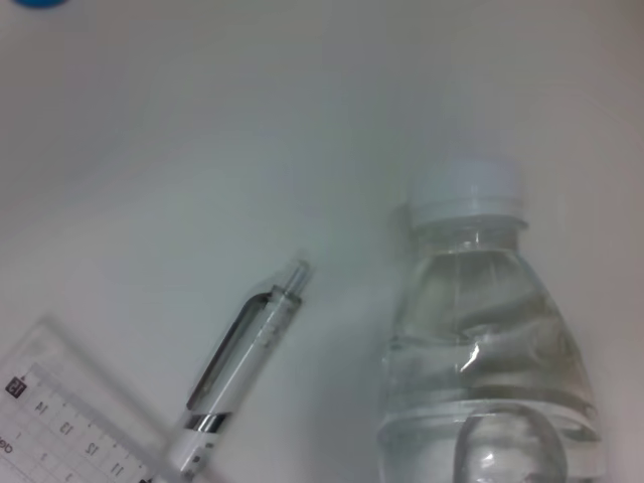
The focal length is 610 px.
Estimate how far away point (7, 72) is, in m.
0.229
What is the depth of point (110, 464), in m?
0.203
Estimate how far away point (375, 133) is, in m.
0.219
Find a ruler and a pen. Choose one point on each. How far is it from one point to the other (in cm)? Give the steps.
Ruler: at (60, 429), depth: about 20.6 cm
Pen: at (240, 373), depth: about 20.6 cm
Gap across the image: about 6.2 cm
Depth gap = 20.6 - 20.6 = 0.0 cm
Straight-line distance = sqrt(gap across the image^2 + depth gap^2) = sqrt(6.2^2 + 0.0^2) = 6.2 cm
